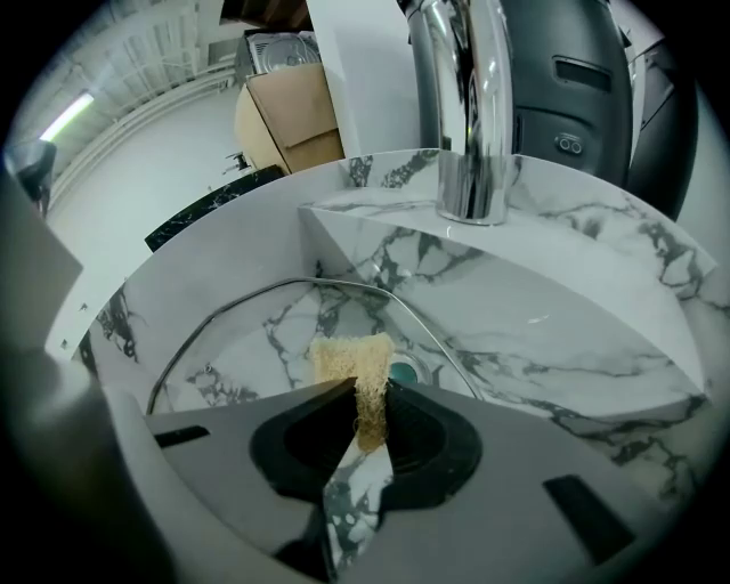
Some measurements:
The drain near (403,371) sits 163 millimeters from the camera.
In this image, the depth of the point at (460,373) is roughly 145 millimeters.
Of the point at (321,269) and the point at (216,293), the more remote from the camera is the point at (321,269).
The distance separating the drain near (403,371) and the point at (364,181) is roughly 230 millimeters.
From the viewpoint of this photo, the point at (509,308) is 74 millimeters away.
Measured in 3D, the distance from the point at (367,200) to the point at (460,373) is 190 millimeters.
The segment joining the point at (216,293) and the point at (321,269) has a length of 157 millimeters.
The point at (419,165) appears at a camera distance of 137 millimeters.
